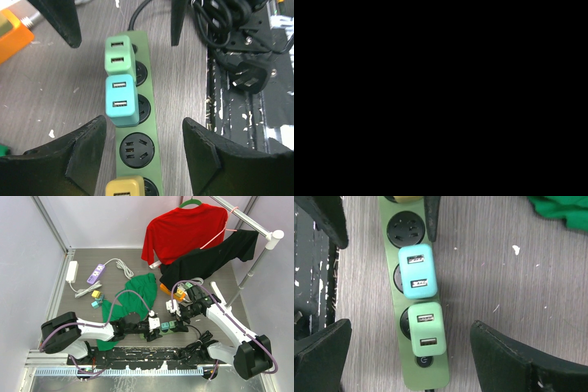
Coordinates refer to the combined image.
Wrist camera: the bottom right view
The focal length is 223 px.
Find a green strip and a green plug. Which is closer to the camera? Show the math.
Green strip: pixel (432, 375), depth ~ 21.4 cm
Green plug: pixel (427, 329), depth ~ 16.5 cm
Comparison: 16.5 < 21.4
Answer: green plug
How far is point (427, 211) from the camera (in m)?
0.138
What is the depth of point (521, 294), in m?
0.232
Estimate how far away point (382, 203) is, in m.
0.214
